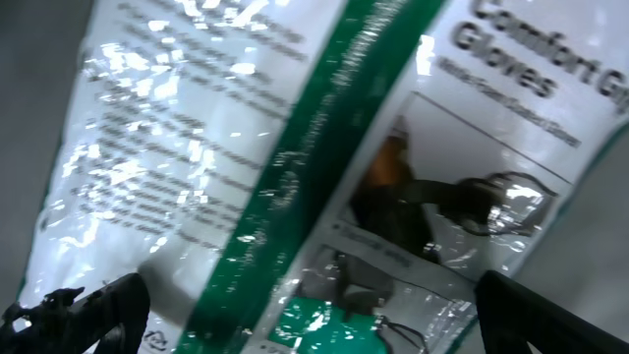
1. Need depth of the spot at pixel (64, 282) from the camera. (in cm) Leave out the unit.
10
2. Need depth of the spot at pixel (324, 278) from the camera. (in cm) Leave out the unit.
9
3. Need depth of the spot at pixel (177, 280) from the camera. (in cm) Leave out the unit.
10
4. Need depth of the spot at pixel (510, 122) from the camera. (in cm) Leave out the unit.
8
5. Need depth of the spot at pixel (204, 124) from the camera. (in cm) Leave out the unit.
8
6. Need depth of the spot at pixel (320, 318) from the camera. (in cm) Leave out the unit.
10
